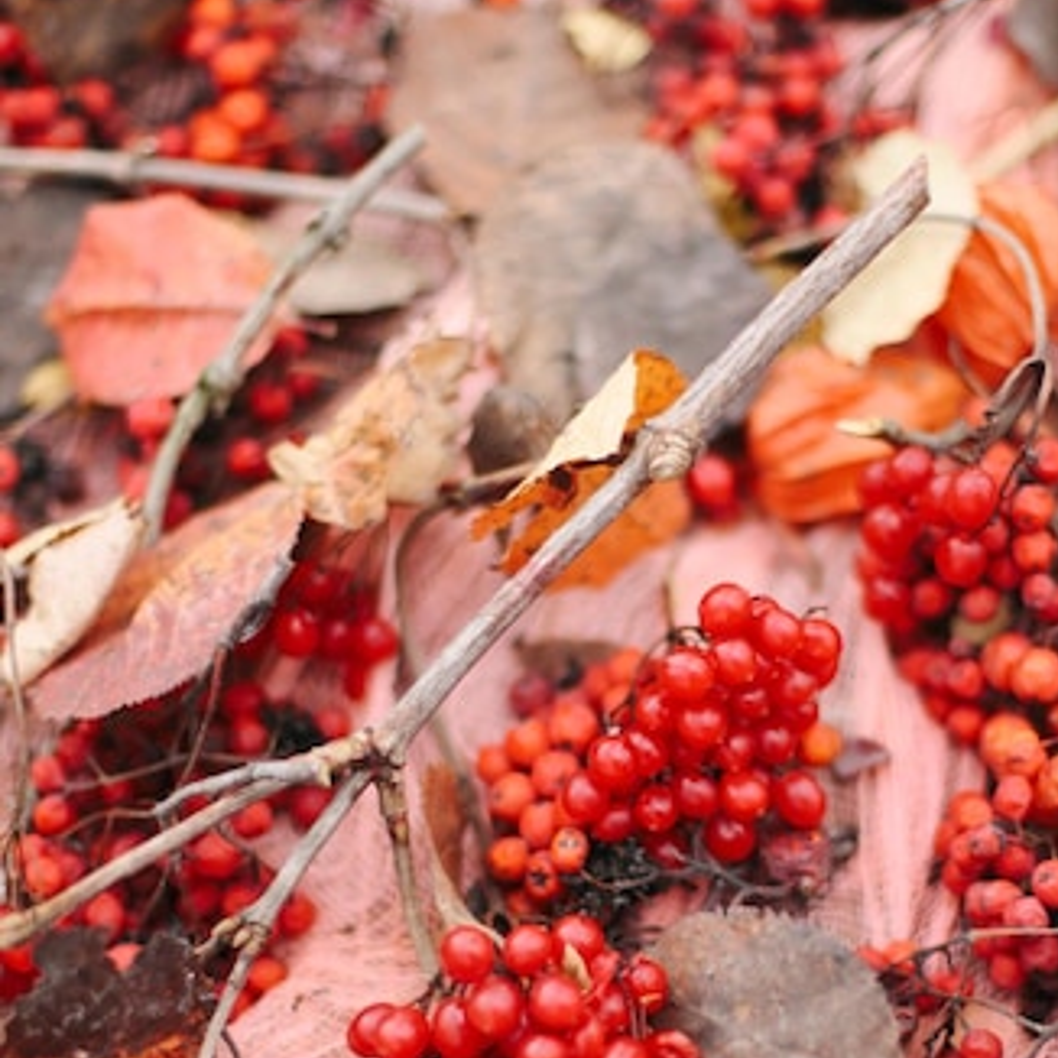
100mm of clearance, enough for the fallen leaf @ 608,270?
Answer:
yes
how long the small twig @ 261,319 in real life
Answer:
roughly 89mm
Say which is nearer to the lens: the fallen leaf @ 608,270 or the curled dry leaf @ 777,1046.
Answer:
the curled dry leaf
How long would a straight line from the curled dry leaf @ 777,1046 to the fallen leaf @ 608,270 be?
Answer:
roughly 160mm
